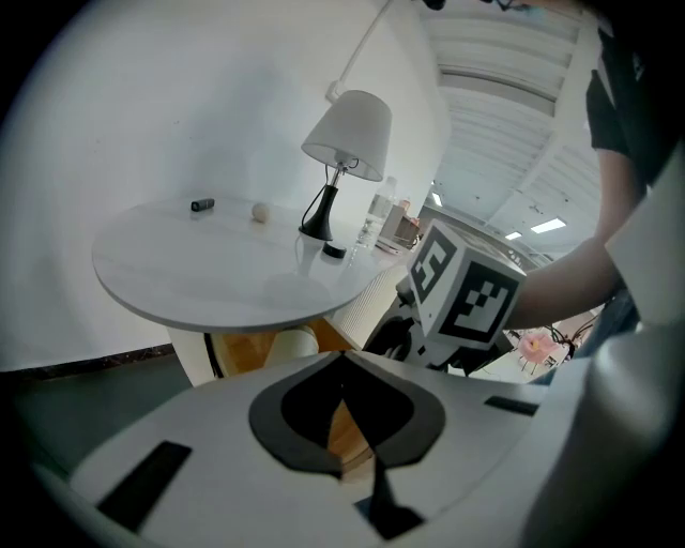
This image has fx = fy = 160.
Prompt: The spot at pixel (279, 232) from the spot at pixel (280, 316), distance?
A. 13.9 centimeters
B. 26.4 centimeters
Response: B.

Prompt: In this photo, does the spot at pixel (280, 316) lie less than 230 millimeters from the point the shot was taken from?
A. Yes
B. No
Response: A.

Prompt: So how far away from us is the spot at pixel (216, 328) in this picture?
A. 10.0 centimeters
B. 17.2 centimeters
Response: A.

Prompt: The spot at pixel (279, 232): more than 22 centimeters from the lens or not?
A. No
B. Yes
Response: B.

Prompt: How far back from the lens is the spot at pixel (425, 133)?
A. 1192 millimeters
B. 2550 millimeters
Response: A.

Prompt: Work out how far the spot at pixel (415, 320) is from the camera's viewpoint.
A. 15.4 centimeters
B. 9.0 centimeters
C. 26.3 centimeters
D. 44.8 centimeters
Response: A.

